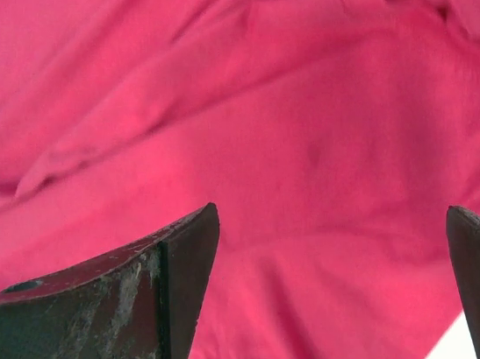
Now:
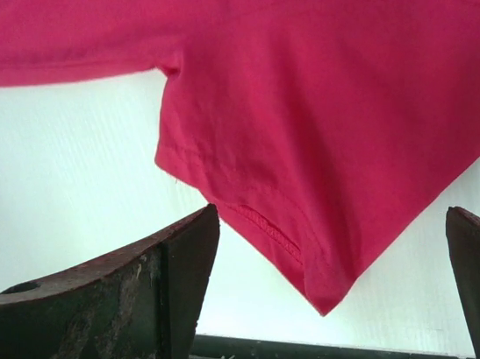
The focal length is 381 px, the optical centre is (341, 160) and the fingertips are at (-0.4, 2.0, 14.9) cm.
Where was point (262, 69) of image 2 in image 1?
[256, 288]
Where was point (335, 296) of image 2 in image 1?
out of view
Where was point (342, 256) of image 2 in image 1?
out of view
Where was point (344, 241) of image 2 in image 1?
out of view
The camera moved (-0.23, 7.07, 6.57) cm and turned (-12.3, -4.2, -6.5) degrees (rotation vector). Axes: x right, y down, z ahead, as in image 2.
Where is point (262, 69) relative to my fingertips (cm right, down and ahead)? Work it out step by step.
Match in image 1: (256, 288)
Lens distortion: small
With the camera's turn undone = (256, 288) rotated by (12.3, 4.2, 6.5) degrees = (279, 193)
Parallax in y = 193 - 69 = 124 px
Pixels from centre = 193 - 160 = 33 px
Depth = (focal length × move down - pixels from centre × move ahead) / parallax = (381 × 7.07 - 33 × 6.57) / 124 = (2693.67 - 216.81) / 124 = 2476.86 / 124 = 20.0 cm
Right of the camera = (x - centre x) × depth / focal length = (262 - 341) × 20.0 / 381 = -4.1 cm
Down from the camera = (y - centre y) × depth / focal length = (69 - 160) × 20.0 / 381 = -4.8 cm
Offset = (right, down, depth) - fingertips = (-4.1, -4.8, 20.0) - (-0.4, 2.0, 14.9) = (-3.7, -6.8, 5.1) cm
Between the fingers? no
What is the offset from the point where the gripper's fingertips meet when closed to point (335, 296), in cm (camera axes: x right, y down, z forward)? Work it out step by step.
Match in image 1: out of view, so can't triangulate
Depth ≈ 21.9 cm
Right of the camera = (x - centre x) × depth / focal length = (335 - 341) × 21.9 / 381 = -0.3 cm
Down from the camera = (y - centre y) × depth / focal length = (296 - 160) × 21.9 / 381 = 7.8 cm
Offset = (right, down, depth) - fingertips = (-0.3, 7.8, 21.9) - (-0.4, 2.0, 14.9) = (0.1, 5.8, 7.0) cm
Between the fingers? no
